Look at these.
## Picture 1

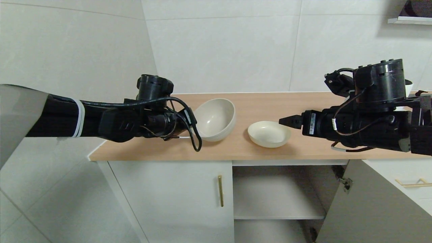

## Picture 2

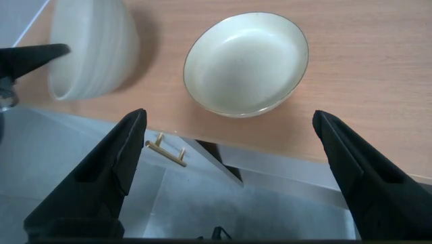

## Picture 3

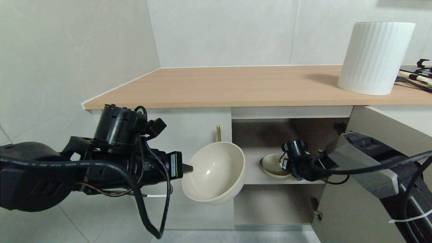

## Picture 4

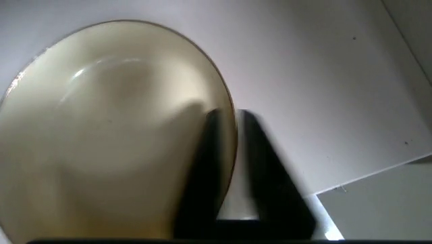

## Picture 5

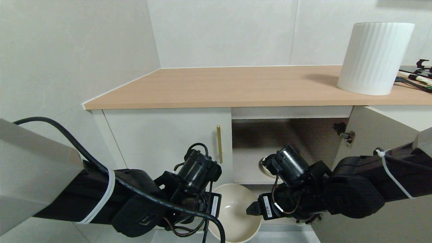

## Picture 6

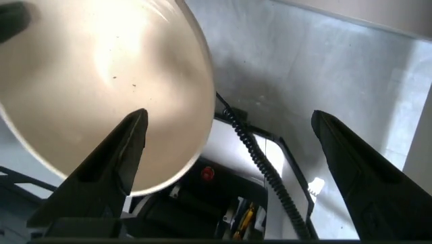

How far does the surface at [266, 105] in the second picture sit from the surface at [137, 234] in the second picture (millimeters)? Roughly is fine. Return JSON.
{"result_mm": 1034}

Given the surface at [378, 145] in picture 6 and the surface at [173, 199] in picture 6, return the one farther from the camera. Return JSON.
{"result": "surface at [378, 145] in picture 6"}

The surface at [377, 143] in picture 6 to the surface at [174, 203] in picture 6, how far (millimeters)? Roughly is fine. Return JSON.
{"result_mm": 570}

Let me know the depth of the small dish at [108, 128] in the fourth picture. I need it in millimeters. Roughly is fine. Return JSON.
{"result_mm": 162}

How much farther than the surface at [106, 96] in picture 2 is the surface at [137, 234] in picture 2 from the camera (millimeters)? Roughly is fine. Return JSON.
{"result_mm": 681}

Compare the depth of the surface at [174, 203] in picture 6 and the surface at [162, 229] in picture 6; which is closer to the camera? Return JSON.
{"result": "surface at [162, 229] in picture 6"}

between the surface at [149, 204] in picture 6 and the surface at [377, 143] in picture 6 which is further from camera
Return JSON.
{"result": "surface at [377, 143] in picture 6"}

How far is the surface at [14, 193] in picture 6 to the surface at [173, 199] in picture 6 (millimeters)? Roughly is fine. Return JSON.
{"result_mm": 298}

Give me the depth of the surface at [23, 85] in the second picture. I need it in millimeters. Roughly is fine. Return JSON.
{"result_mm": 440}

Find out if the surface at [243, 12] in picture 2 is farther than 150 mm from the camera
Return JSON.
{"result": true}

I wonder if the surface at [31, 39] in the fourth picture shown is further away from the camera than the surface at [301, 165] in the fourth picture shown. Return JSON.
{"result": true}

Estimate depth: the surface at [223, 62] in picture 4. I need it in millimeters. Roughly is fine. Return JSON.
{"result_mm": 177}

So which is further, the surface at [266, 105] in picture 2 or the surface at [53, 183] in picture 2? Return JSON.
{"result": "surface at [53, 183] in picture 2"}

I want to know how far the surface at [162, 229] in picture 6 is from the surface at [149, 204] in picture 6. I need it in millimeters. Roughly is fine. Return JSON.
{"result_mm": 62}

